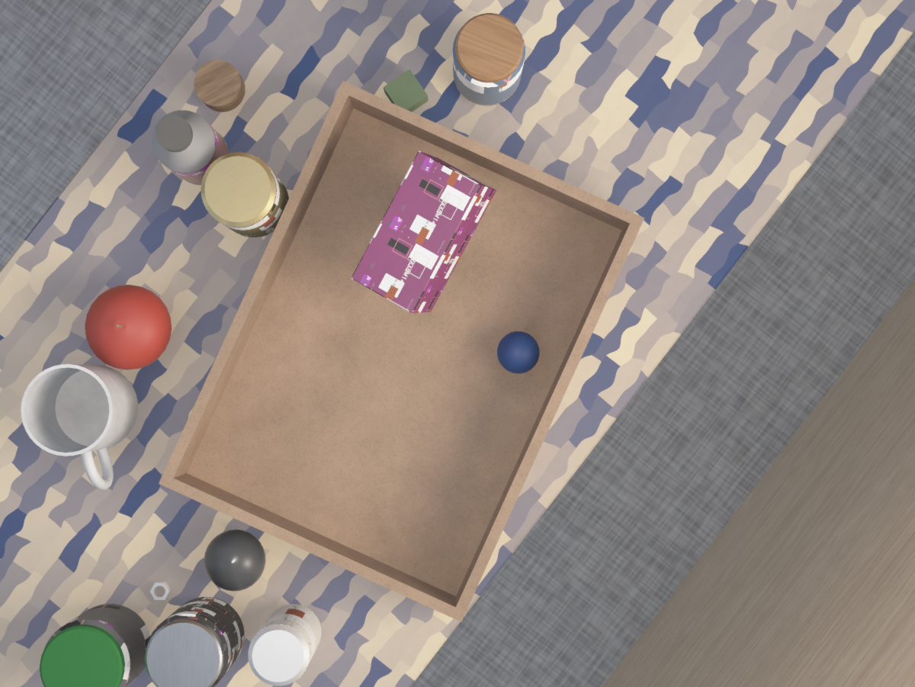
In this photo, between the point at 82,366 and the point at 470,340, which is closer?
the point at 82,366

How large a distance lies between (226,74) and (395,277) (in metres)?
0.270

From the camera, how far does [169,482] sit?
4.809 feet

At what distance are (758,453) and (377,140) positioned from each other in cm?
112.1

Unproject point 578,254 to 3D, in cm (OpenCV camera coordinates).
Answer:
(11.5, -8.4, 154.1)

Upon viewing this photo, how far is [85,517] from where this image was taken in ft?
5.053

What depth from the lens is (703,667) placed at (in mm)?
2004

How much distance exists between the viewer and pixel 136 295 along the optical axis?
148.3cm

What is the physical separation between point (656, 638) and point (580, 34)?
1088mm

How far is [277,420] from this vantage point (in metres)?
1.539

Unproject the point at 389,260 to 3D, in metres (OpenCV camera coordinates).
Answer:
(-0.059, -0.072, 1.417)

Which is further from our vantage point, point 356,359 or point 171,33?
point 171,33

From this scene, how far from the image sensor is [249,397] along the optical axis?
5.049 feet

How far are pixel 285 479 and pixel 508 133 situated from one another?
391mm

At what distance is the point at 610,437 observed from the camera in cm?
246.3

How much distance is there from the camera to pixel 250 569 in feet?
4.885

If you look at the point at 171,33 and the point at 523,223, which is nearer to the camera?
the point at 523,223

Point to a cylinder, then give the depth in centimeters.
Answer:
(219, 85), 151.4 centimeters
